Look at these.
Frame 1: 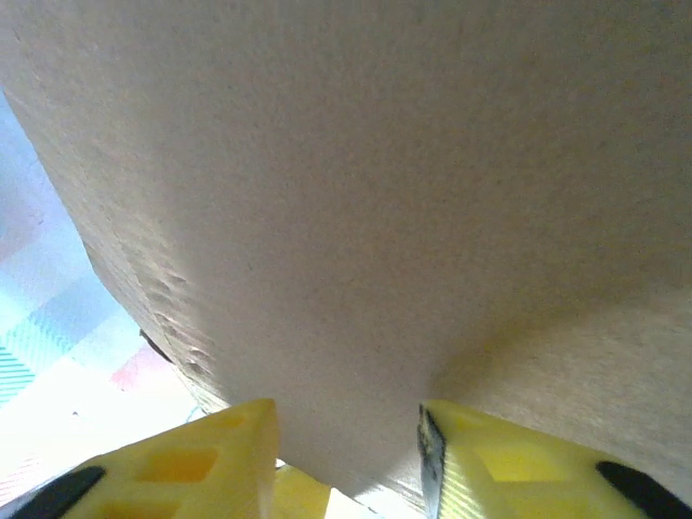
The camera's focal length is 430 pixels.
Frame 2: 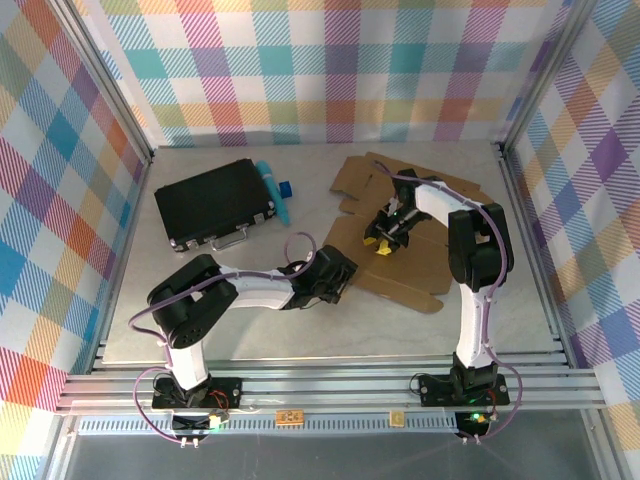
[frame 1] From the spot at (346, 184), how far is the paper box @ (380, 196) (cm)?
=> The segment joining the spot at (346, 184) and the paper box @ (380, 196) has a length of 0.7 centimetres.
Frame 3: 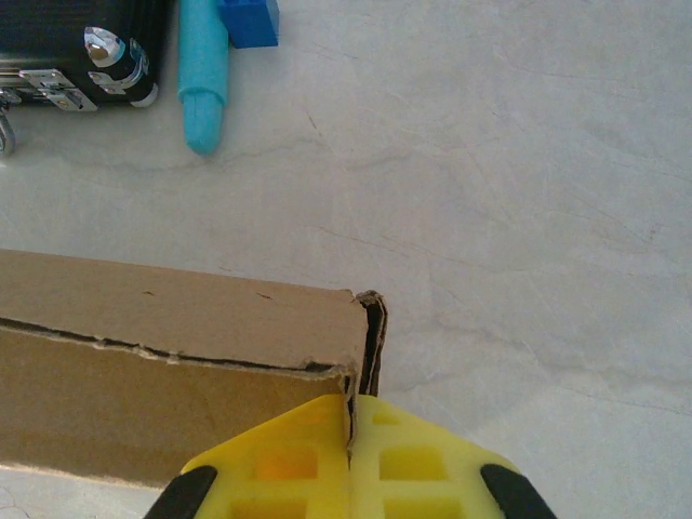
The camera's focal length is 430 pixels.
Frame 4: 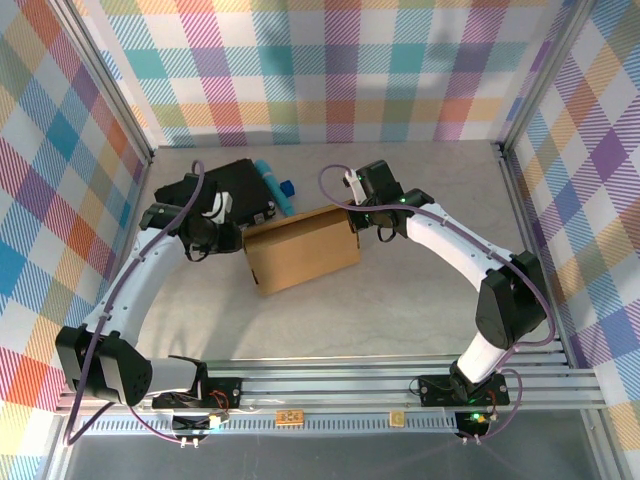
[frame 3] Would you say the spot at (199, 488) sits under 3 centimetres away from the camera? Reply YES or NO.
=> NO
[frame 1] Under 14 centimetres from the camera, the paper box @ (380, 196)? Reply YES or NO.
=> YES
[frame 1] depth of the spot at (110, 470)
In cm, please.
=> The range from the camera to the spot at (110, 470) is 6.3 centimetres.
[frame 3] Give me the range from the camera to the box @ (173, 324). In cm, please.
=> Looking through the camera, the box @ (173, 324) is about 7.7 centimetres away.
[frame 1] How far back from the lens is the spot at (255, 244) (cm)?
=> The depth of the spot at (255, 244) is 10.8 centimetres.
